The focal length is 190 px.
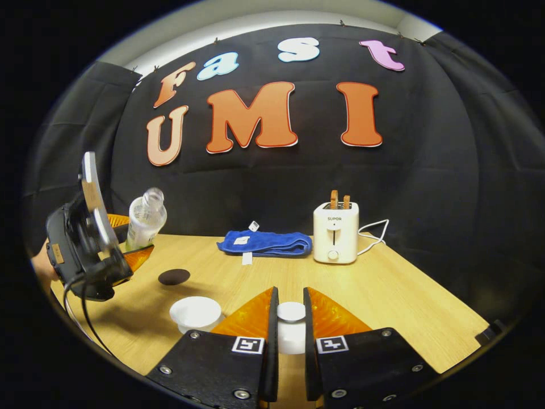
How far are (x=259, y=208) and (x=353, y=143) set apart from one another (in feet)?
1.494

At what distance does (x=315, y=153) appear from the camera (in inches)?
23.94

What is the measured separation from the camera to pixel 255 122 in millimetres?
625

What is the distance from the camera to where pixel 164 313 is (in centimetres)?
25.2

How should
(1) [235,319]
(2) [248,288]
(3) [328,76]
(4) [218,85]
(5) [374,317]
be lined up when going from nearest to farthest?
(1) [235,319] < (5) [374,317] < (2) [248,288] < (3) [328,76] < (4) [218,85]

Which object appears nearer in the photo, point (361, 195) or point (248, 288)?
point (248, 288)

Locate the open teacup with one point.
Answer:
[196,313]

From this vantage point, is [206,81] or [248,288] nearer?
[248,288]

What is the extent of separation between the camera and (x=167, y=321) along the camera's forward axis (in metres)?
0.228

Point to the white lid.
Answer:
(292, 312)

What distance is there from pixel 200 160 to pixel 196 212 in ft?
0.868

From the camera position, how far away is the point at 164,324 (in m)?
0.218

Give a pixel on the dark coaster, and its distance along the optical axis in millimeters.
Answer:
(174, 276), 422 millimeters

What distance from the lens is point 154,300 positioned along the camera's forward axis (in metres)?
0.292

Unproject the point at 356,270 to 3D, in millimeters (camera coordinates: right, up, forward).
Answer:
(212, -190, 397)

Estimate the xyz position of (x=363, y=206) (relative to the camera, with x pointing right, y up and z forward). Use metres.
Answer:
(0.339, -0.007, 0.615)

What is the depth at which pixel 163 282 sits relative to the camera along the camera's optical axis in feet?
1.246

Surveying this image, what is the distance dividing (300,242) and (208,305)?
1.234 feet

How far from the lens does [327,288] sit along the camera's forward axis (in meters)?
0.339

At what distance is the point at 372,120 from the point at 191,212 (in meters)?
0.868
